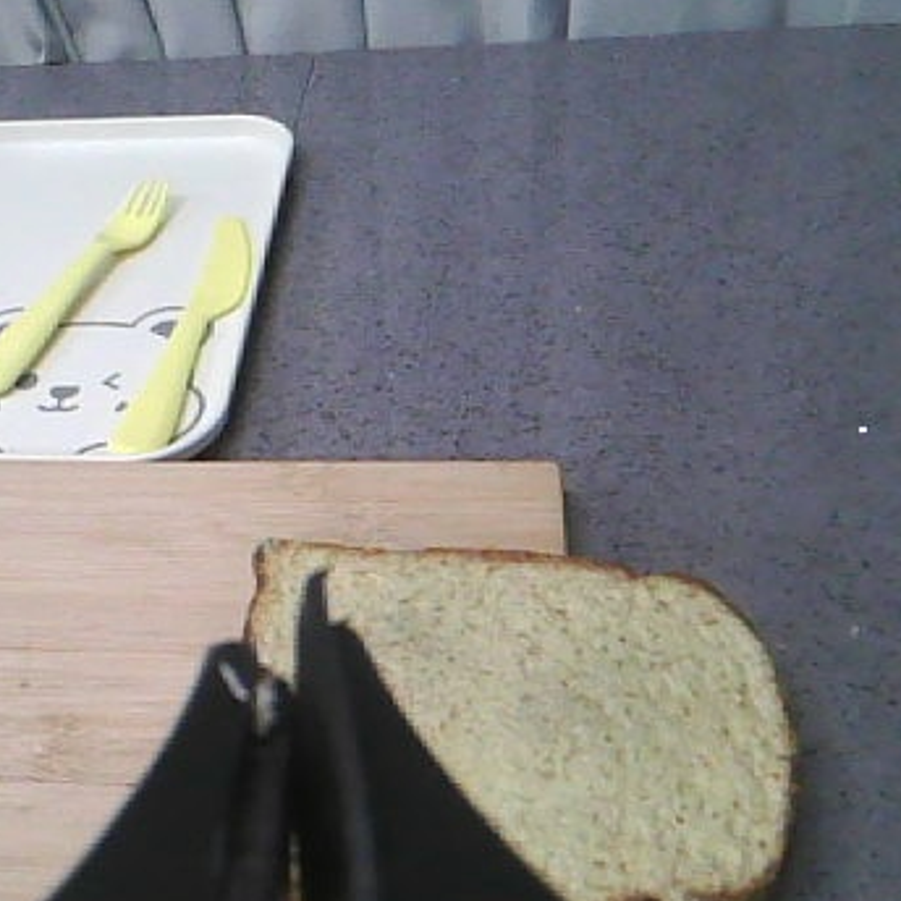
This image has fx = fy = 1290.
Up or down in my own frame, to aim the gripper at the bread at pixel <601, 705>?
down
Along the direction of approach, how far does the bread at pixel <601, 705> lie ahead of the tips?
18.3 cm
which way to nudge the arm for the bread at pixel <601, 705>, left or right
right
